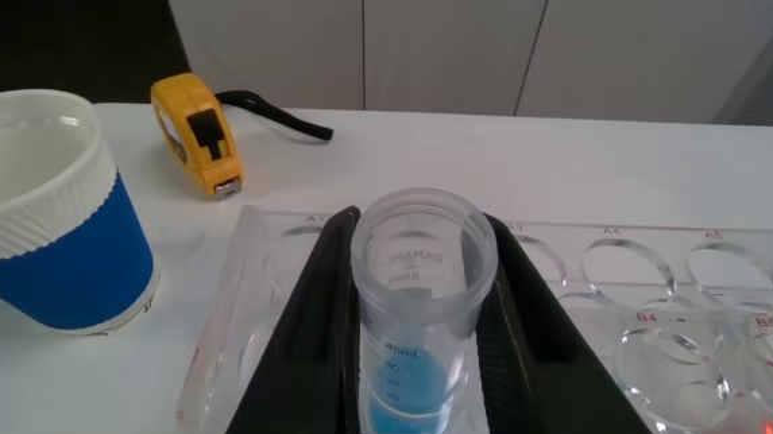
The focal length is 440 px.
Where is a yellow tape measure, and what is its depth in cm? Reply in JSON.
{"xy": [194, 132], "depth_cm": 24.0}
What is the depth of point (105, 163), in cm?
17.0
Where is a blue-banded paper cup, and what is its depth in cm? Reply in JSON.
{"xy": [41, 202], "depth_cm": 14.8}
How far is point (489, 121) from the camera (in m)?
0.31
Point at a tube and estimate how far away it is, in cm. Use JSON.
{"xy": [412, 364], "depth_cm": 10.4}
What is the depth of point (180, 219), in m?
0.26
